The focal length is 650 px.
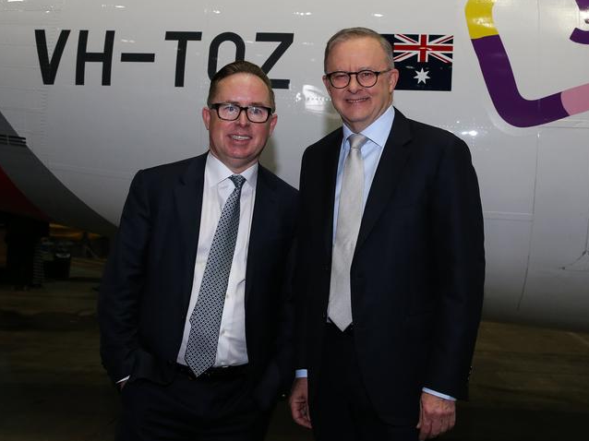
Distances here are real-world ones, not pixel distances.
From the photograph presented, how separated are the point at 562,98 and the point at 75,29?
2.42 m

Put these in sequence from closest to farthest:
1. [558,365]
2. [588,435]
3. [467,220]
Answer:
[467,220]
[588,435]
[558,365]

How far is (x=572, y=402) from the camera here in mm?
5353

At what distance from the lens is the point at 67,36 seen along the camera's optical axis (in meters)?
3.32

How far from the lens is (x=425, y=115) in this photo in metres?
3.07

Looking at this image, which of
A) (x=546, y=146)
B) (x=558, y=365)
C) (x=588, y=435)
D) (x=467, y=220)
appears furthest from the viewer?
(x=558, y=365)

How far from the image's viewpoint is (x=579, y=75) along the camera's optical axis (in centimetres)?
298

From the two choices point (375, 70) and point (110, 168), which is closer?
point (375, 70)

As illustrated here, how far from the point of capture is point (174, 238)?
207 cm

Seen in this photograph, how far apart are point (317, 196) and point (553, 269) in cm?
151

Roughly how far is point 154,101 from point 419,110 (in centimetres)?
130

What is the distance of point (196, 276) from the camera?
207 centimetres

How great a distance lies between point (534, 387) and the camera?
579cm

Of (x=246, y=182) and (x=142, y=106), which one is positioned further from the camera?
(x=142, y=106)

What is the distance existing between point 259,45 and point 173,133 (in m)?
0.61

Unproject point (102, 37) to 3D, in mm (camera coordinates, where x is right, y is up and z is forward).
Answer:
(-975, 929, 3280)

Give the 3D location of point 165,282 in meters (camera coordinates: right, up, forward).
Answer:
(-0.41, -0.20, 2.06)

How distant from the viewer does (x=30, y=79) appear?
11.0ft

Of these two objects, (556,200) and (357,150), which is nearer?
(357,150)

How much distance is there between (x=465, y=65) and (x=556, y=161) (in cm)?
61

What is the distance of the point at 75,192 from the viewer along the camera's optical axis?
345 centimetres

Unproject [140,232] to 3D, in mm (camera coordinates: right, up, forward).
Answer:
(-493, -40, 2074)

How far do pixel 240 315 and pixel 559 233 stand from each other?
172 centimetres
